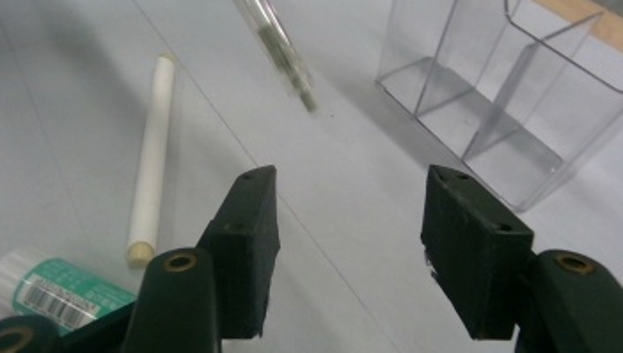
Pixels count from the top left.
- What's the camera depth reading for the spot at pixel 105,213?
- 0.196 meters
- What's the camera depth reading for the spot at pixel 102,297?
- 0.147 meters
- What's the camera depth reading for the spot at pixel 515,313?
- 0.068 meters
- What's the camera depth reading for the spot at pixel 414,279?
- 0.183 meters
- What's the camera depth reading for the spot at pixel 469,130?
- 0.208 meters
